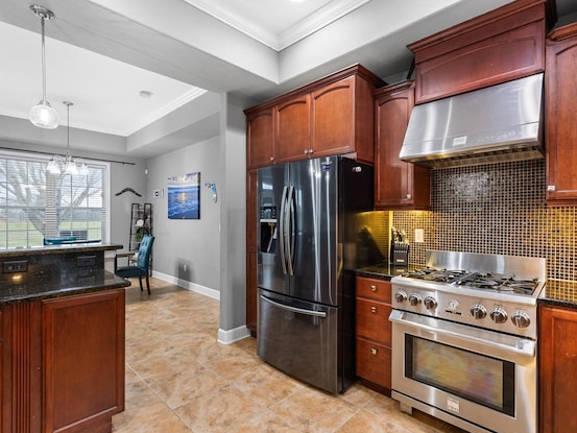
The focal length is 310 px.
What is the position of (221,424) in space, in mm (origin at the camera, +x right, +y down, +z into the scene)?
(-440, 1379, 2057)

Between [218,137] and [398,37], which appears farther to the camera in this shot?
[218,137]

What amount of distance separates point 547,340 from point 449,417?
2.50ft

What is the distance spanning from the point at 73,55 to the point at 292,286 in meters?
3.39

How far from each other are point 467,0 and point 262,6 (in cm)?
154

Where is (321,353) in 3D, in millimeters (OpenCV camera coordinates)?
(263, 1063, 2383)

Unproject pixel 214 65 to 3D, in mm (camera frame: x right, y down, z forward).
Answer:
(-647, -1329, 2742)

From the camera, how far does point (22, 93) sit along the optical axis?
177 inches

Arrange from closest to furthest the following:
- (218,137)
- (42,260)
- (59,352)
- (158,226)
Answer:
(59,352)
(42,260)
(218,137)
(158,226)

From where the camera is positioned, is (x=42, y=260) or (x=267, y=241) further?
(x=267, y=241)

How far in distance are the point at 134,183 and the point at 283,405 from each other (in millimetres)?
6272

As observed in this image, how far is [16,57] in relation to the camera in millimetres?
3470

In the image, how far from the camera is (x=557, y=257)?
2.03 meters

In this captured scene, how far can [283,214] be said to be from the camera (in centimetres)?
264

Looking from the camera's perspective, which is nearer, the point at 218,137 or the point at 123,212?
the point at 218,137

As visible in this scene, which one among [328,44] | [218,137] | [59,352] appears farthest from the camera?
[218,137]

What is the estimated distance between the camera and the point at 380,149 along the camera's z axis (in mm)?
2605

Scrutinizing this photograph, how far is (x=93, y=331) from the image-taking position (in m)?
1.88

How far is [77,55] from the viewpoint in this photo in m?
3.40

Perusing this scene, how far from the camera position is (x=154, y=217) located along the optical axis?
273 inches

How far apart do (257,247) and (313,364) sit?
1.17m

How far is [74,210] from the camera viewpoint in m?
6.30

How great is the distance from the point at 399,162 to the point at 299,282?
1276 mm
